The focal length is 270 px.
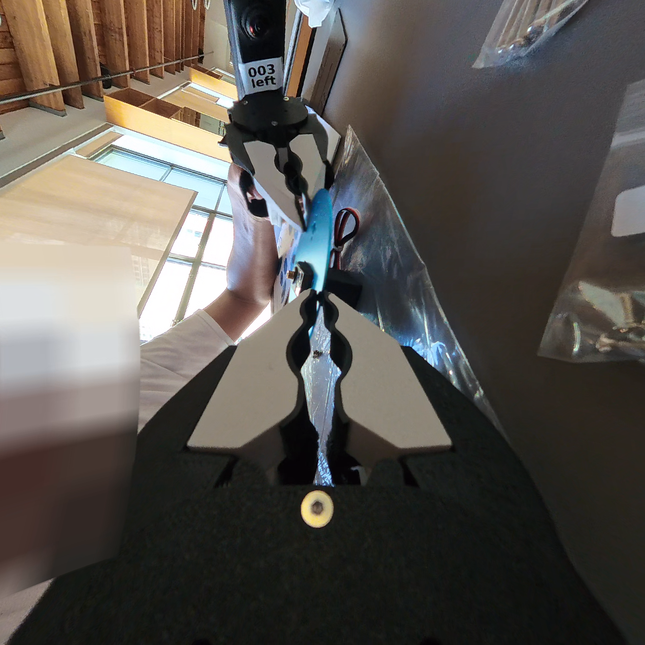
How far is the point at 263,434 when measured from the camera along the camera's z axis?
0.218ft

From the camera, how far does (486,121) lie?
0.104 meters

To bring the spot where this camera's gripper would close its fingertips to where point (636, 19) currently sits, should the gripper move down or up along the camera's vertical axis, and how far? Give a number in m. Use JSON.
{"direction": "up", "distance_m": 0.058}

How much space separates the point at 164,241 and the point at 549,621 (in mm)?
3196

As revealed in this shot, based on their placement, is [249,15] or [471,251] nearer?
[471,251]

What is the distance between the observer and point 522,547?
0.048 meters

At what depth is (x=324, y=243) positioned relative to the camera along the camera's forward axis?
0.528ft

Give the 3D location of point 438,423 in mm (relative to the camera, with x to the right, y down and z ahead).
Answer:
(30, 26, 69)

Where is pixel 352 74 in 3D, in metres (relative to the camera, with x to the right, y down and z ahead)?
(0.030, -0.252, 0.274)

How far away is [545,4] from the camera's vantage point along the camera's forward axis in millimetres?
86

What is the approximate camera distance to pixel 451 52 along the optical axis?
0.427 feet

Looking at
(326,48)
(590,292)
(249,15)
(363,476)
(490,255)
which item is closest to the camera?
(590,292)

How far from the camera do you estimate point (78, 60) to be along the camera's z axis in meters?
3.827

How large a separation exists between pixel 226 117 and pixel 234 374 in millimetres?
6311

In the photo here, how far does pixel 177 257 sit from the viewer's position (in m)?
2.864

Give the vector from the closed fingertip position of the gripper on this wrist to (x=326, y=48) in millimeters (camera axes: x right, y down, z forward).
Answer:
(7, -393, 251)

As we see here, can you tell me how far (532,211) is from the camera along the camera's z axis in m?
0.083

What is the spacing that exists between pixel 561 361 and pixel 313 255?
135mm

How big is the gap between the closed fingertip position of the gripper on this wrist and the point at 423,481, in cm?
10.9

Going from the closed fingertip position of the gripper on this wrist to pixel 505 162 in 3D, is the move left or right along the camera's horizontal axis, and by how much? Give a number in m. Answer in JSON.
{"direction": "right", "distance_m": 0.064}

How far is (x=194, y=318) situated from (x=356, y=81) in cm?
43.0

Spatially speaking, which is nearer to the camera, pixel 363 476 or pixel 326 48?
pixel 363 476

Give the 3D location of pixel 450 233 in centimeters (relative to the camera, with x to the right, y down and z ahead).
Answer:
(5.4, -3.7, 11.4)

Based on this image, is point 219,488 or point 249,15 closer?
point 219,488

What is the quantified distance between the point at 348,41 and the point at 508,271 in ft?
1.217

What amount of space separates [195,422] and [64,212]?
11.174ft

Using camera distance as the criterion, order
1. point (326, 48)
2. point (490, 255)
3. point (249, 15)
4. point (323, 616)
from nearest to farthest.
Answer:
point (323, 616)
point (490, 255)
point (249, 15)
point (326, 48)
